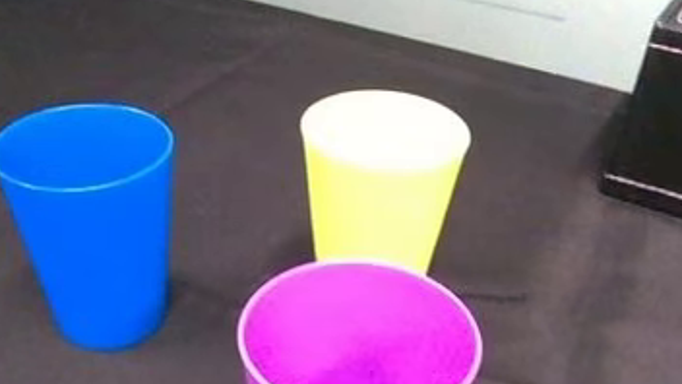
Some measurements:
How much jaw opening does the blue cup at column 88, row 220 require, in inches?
Just about 2 in.
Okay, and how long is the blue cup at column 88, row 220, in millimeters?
Estimated 95 mm.
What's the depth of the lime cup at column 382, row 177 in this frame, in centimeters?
Close to 27 cm.
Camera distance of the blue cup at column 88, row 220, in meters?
0.26 m.
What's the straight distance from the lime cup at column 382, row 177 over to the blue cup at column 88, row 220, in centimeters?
About 10 cm.
